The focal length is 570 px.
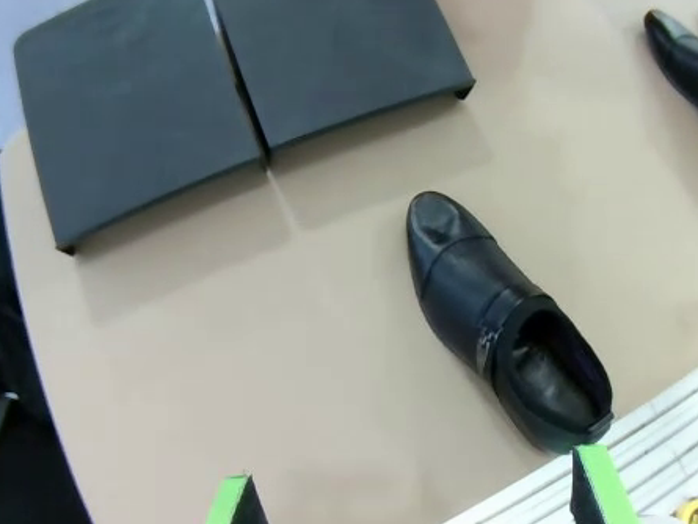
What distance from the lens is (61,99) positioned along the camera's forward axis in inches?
19.85

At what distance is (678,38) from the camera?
0.596m

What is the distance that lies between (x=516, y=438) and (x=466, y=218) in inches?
8.13

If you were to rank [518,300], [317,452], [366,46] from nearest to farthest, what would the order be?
1. [518,300]
2. [317,452]
3. [366,46]

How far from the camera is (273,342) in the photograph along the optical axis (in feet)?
1.693

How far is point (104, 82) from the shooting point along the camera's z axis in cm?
50.9

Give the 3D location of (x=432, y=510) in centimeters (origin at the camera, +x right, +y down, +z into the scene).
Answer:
(7.0, 21.6, 46.0)

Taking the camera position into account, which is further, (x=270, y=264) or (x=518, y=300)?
(x=270, y=264)

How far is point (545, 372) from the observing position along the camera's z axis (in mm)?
448

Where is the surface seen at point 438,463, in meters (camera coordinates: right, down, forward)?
(0.077, 0.177, 0.475)

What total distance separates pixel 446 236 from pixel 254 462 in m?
0.264

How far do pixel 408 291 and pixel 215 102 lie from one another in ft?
0.834

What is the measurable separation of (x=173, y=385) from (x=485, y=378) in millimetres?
281

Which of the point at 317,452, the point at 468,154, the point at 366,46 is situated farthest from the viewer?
the point at 468,154

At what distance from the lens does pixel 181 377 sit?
506 mm

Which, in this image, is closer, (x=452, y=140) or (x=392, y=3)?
(x=392, y=3)

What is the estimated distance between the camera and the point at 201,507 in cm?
46.5

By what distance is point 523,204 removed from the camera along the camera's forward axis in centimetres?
56.0

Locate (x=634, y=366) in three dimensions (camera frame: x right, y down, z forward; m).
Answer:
(0.277, 0.099, 0.500)

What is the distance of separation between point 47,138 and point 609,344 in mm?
583

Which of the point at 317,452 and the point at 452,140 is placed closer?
the point at 317,452

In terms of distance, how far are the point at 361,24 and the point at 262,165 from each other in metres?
0.173

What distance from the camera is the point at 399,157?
0.579 m
